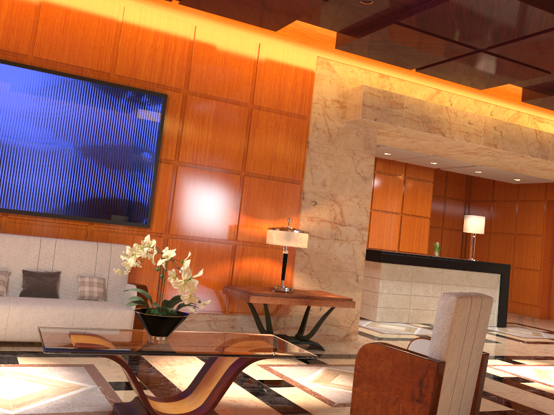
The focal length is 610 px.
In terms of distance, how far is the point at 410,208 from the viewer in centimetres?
1302

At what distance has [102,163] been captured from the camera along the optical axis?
20.7 ft

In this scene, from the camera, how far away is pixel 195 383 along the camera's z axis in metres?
3.99

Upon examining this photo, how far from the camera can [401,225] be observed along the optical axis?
12.9 m

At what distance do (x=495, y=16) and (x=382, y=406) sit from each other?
343 cm

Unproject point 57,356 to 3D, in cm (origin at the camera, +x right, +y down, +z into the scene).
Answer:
(-183, 124, 522)

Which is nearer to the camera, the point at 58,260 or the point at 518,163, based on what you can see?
the point at 58,260

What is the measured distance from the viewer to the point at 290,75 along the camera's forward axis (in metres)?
7.32

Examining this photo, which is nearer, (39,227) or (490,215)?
(39,227)

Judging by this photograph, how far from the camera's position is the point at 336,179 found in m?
7.67

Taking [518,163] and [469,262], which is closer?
[518,163]

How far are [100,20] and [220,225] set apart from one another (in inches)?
100.0

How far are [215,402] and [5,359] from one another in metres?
2.19

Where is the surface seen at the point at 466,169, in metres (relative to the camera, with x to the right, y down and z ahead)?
(3.80, -0.76, 12.06)

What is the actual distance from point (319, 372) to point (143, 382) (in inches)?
67.1

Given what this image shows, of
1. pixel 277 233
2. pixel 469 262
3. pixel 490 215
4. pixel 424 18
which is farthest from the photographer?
pixel 490 215

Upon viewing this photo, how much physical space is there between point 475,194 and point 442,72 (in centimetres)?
945

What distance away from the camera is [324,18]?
19.5ft

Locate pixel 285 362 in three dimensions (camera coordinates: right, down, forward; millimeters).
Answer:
(88, 1485, 5942)

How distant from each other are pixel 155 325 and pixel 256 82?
4.09 meters

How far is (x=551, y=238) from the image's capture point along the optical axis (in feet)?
45.3

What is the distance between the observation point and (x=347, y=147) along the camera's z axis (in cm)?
774

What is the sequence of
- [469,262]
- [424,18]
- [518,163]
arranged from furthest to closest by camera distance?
[469,262]
[518,163]
[424,18]
